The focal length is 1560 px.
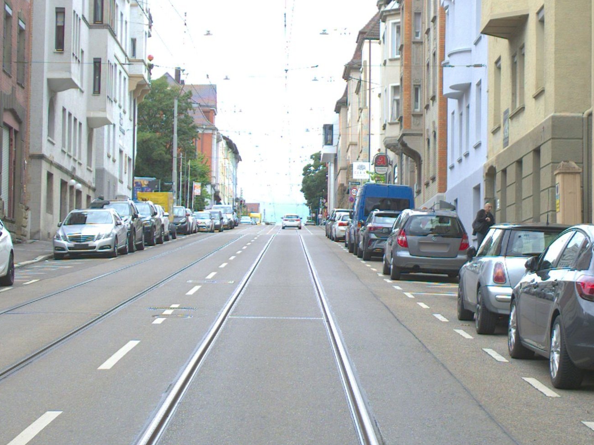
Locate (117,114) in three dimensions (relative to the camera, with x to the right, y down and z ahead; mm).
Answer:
(-8181, -4898, 71227)

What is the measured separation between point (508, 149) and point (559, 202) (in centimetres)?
923

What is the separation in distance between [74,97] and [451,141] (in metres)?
15.2

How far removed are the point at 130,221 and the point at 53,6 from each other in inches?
590

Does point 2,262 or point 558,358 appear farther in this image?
point 2,262

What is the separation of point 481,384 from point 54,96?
4647 centimetres

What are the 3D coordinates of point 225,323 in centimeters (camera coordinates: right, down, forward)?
(-94, 133, 2055)

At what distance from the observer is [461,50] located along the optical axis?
53.3m

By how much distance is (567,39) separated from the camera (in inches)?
1350

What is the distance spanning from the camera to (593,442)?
10.6 metres

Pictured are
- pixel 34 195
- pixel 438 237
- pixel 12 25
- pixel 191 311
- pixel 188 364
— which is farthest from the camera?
pixel 34 195

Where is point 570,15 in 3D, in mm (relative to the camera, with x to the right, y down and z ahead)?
(6006, -4517, 34229)

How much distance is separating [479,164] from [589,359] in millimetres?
38088

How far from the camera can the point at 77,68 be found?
59.5 m

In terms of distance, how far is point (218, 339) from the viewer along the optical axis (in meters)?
18.3

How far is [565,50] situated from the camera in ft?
113

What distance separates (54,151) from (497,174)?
19799mm

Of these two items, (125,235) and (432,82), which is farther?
(432,82)

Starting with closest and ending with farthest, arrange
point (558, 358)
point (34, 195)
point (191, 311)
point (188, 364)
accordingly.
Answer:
point (558, 358) < point (188, 364) < point (191, 311) < point (34, 195)

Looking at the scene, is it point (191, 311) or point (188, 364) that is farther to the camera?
point (191, 311)

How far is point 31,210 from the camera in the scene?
176 feet

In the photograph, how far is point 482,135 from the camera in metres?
51.0

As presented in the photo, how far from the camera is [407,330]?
65.1 ft
